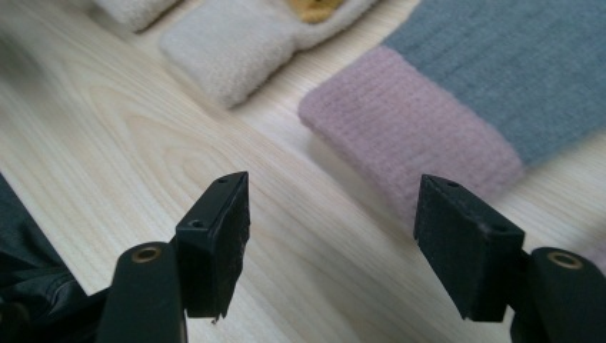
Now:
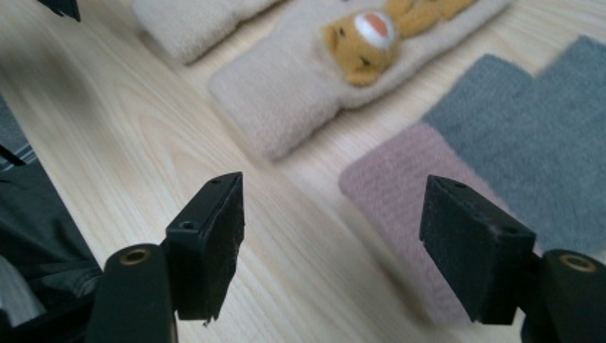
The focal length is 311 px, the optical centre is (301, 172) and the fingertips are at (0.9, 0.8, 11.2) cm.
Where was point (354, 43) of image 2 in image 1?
out of view
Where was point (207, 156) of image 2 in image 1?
[163, 115]
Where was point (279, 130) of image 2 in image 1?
[233, 72]
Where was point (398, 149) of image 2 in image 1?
[356, 71]
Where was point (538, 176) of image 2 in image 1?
[502, 82]
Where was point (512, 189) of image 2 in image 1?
[477, 97]
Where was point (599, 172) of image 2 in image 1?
[562, 71]
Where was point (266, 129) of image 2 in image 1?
[219, 72]
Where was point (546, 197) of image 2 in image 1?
[513, 100]
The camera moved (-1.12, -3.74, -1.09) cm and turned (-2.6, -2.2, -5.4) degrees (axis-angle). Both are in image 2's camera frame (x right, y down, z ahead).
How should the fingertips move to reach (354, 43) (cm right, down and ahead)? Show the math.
Match in image 1: out of view, so can't triangulate
Depth by eye ≈ 16.2 cm
Right of the camera = (x − centre x) × depth / focal length = (354 − 301) × 16.2 / 311 = 2.8 cm
Down from the camera = (y − centre y) × depth / focal length = (43 − 172) × 16.2 / 311 = -6.7 cm
Offset = (right, down, depth) − fingertips = (2.8, -6.7, 16.2) − (0.9, 0.8, 11.2) = (1.9, -7.5, 5.0) cm
Between the fingers? no
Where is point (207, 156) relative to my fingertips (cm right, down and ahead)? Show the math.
Match in image 1: (163, 115)
Lens distortion: small
Without the rotation = (163, 115) rotated by (2.6, 2.2, 5.4) degrees = (182, 89)
Shift in y = 89 − 156 = -67 px
Pixels from centre = 89 − 172 = -83 px
Depth = (focal length × move down − pixels from centre × move ahead) / shift = (311 × (-3.74) − (-83) × (-1.09)) / (-67) = (-1163.14 − 90.47) / (-67) = -1253.61 / (-67) = 18.7 cm
Right of the camera = (x − centre x) × depth / focal length = (207 − 301) × 18.7 / 311 = -5.7 cm
Down from the camera = (y − centre y) × depth / focal length = (156 − 172) × 18.7 / 311 = -1.0 cm
Offset = (right, down, depth) − fingertips = (-5.7, -1.0, 18.7) − (0.9, 0.8, 11.2) = (-6.6, -1.8, 7.5) cm
Between the fingers? no
